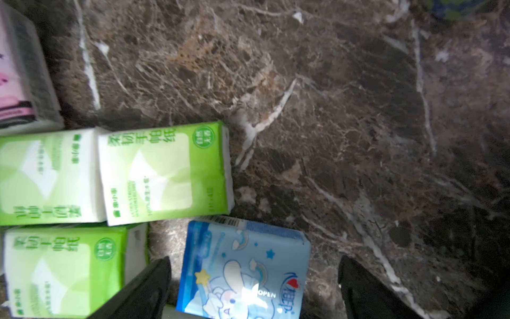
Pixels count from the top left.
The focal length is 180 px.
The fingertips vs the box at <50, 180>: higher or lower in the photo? The fingertips are lower in the photo.
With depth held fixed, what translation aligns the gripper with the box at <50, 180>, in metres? 0.117 m left and 0.034 m up in the gripper's own frame.
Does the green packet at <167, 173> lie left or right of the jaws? Easy: left.
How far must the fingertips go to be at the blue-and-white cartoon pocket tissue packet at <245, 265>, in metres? Something like 0.008 m.
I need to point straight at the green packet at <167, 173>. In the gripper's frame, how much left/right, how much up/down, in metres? The in-plane displacement from the gripper axis to the green packet at <167, 173> amounts to 0.048 m left and 0.038 m up.
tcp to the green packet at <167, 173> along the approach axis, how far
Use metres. 0.024 m more.
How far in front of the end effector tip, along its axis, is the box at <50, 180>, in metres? About 0.024 m along the axis.
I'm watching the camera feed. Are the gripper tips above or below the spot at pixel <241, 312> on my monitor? In the shot, the gripper tips are above the spot at pixel <241, 312>.
